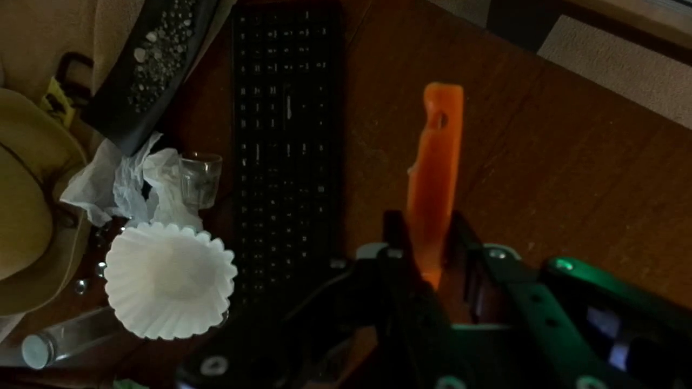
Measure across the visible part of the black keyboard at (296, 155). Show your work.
Real size ≈ 13.2 cm
Edge pixels: (234, 155), (341, 155)
Apparent size = 341 − 234 = 107 px
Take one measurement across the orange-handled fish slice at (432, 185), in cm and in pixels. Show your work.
Real size ≈ 1.7 cm
Edge pixels: (409, 182), (454, 188)
Apparent size = √((454 − 409)² + (188 − 182)²) = 45 px
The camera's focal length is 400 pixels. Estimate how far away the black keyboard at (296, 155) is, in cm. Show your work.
Distance from the camera = focal length × real size / apparent size = 400 × 13.2 / 107 = 49.3 cm
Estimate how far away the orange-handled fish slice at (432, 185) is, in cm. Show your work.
Distance from the camera = focal length × real size / apparent size = 400 × 1.7 / 45 = 15.1 cm
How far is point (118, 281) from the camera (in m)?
0.483
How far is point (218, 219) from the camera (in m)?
0.513
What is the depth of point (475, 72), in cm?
42.3
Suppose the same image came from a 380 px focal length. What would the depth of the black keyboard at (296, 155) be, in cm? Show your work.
Distance from the camera = focal length × real size / apparent size = 380 × 13.2 / 107 = 46.9 cm
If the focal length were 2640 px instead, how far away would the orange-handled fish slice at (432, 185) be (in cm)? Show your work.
Distance from the camera = focal length × real size / apparent size = 2640 × 1.7 / 45 = 99.7 cm
